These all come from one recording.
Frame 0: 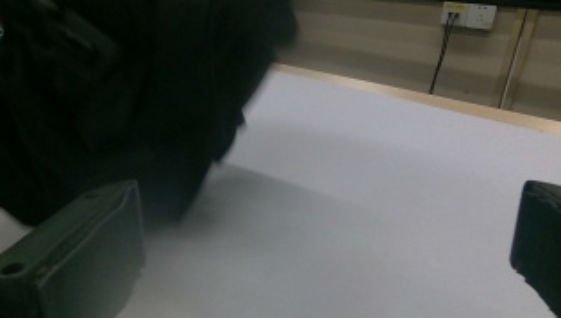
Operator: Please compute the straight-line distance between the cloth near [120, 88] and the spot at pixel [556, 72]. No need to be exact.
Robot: Roughly 1466 mm
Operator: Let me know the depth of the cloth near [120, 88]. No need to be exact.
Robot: Roughly 193 mm
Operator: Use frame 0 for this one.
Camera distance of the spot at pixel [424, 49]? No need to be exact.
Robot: Roughly 1441 mm
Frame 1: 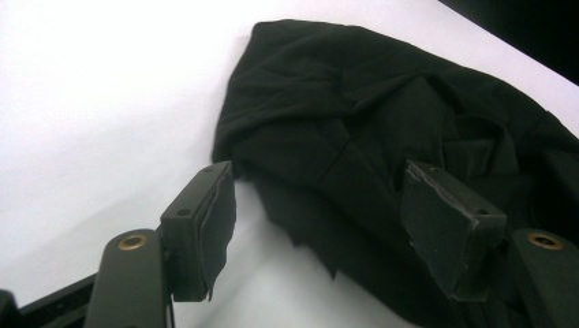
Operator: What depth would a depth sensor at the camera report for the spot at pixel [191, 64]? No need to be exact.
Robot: Roughly 200 mm
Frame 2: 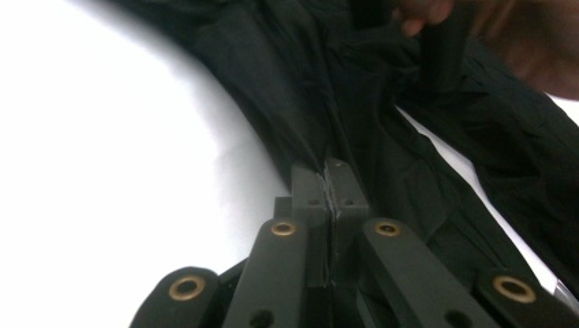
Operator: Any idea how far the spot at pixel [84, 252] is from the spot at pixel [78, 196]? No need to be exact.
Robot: Roughly 23 mm
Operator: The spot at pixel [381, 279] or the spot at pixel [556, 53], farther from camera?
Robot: The spot at pixel [556, 53]
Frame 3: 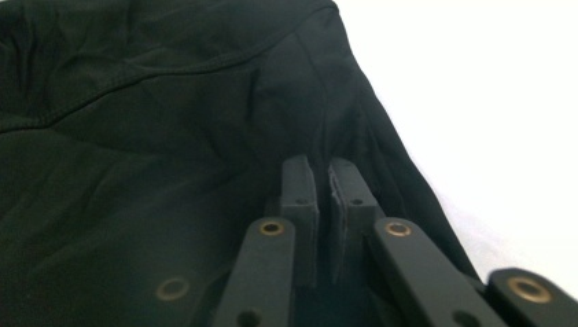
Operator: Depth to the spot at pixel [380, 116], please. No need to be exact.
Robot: Roughly 112 mm
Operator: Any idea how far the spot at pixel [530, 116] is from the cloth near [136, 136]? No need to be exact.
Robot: Roughly 168 mm
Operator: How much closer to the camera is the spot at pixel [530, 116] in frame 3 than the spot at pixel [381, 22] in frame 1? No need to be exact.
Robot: 194 mm
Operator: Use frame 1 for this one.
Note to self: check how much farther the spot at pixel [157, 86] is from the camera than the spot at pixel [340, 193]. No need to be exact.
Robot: Roughly 37 mm
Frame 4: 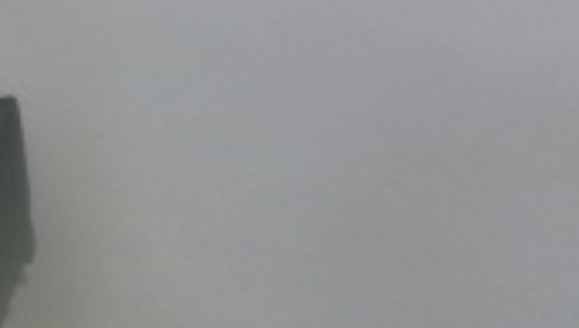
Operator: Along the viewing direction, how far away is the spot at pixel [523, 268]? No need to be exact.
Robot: Roughly 221 mm
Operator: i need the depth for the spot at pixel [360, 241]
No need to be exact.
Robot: Roughly 234 mm
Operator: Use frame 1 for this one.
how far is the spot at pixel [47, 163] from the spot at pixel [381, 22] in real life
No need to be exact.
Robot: Roughly 326 mm
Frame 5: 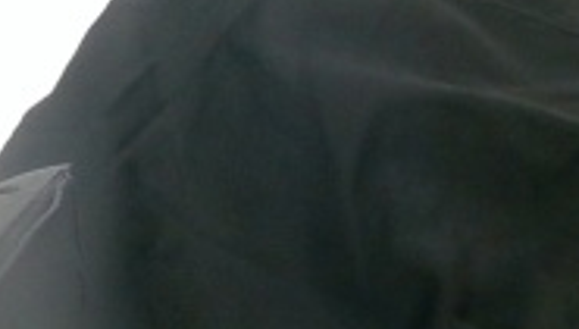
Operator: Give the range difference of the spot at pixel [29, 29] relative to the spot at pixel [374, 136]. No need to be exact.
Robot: Roughly 42 mm
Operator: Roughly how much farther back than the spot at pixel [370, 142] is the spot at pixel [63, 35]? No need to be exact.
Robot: Roughly 41 mm
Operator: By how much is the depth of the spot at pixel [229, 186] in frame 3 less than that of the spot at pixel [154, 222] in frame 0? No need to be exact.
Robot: 152 mm
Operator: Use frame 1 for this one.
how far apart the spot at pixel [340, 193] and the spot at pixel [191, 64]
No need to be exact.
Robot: Roughly 135 mm
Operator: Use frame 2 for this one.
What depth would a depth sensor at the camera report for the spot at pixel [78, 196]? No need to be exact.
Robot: Roughly 120 mm
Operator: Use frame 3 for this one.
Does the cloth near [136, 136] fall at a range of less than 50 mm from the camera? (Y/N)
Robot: N
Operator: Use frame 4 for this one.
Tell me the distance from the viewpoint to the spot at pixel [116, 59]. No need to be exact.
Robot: Roughly 346 mm
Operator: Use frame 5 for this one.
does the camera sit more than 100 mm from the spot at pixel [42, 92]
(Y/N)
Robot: Y
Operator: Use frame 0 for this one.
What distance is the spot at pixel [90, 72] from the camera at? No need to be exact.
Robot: Roughly 189 mm
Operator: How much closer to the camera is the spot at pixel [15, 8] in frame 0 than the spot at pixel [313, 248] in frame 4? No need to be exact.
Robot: 48 mm
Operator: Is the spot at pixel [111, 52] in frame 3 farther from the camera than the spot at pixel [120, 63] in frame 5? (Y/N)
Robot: N
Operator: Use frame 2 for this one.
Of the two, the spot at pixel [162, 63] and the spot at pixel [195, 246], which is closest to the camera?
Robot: The spot at pixel [195, 246]
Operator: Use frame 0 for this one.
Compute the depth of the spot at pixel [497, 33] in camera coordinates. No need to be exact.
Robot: Roughly 1292 mm
